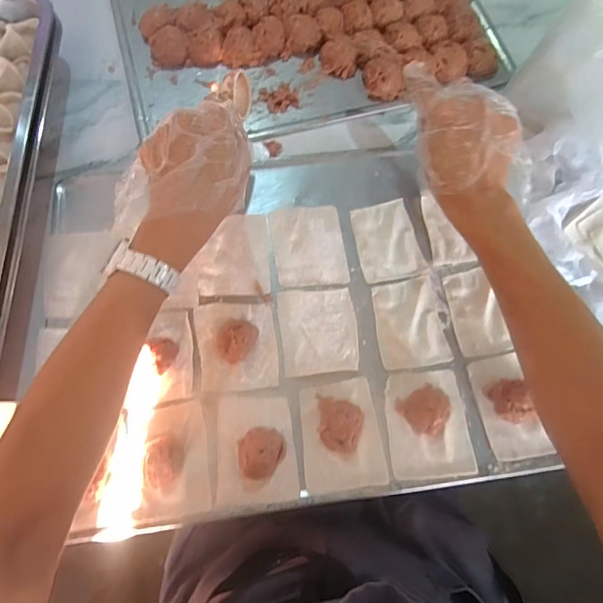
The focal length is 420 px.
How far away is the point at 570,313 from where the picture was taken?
0.977ft

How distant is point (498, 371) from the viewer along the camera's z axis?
1.325ft

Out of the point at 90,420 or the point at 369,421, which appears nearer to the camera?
the point at 90,420

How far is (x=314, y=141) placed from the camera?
1.513ft

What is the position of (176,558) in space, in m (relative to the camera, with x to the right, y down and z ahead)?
(-0.127, 0.255, 0.444)

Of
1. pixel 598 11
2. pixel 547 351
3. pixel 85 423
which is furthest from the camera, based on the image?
pixel 598 11

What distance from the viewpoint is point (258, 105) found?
466 mm

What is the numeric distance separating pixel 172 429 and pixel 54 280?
0.600ft

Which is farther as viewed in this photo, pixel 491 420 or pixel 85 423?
pixel 491 420

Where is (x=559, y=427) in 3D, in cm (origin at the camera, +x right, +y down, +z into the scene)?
(16.8, 8.1, 29.9)

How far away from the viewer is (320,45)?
489mm

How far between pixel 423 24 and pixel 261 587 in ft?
2.01

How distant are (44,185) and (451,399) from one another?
1.527ft

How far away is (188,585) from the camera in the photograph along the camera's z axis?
421 millimetres

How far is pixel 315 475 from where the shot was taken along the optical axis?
0.37m

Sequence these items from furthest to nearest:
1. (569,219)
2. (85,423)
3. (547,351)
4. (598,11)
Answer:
(569,219)
(598,11)
(547,351)
(85,423)

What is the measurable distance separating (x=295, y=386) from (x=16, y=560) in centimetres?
22.8

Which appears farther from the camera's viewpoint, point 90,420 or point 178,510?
point 178,510

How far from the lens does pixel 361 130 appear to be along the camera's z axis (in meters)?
0.47

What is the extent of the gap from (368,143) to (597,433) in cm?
33.7

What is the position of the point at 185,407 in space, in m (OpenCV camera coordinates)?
(-0.104, 0.093, 0.381)

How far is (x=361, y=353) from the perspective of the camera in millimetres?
406

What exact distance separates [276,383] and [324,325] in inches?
2.76
